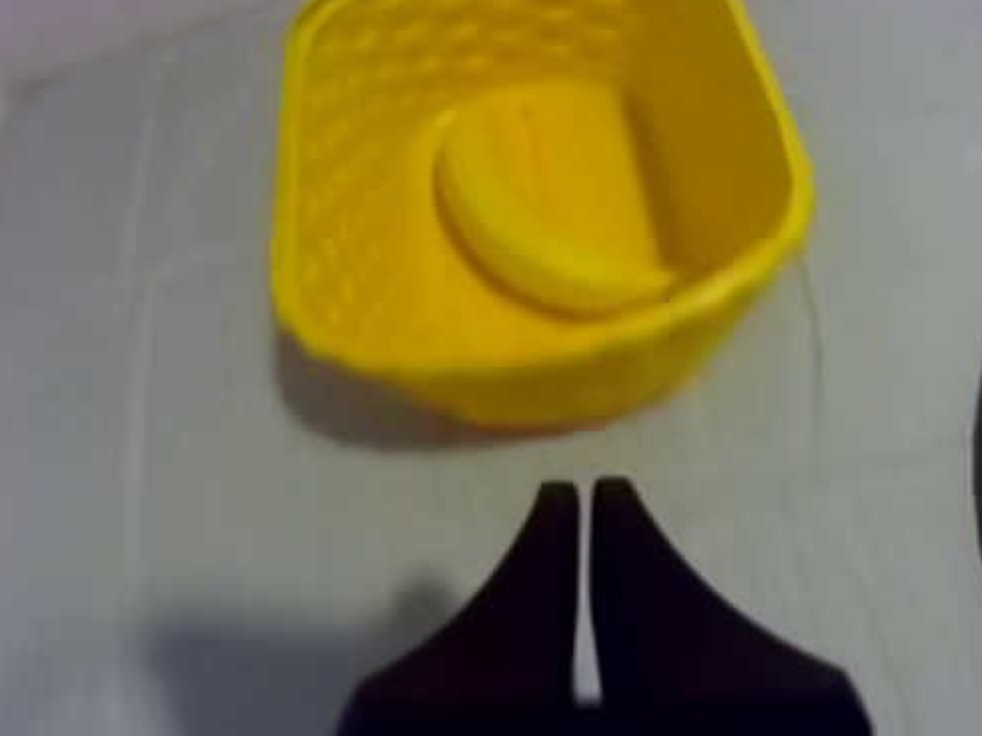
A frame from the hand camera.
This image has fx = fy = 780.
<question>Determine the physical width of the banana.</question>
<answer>Edge to edge, the banana spans 3.9 in.</answer>
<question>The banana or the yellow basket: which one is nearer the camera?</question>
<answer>Of the two, the banana and the yellow basket, the one nearest the camera is the yellow basket.</answer>
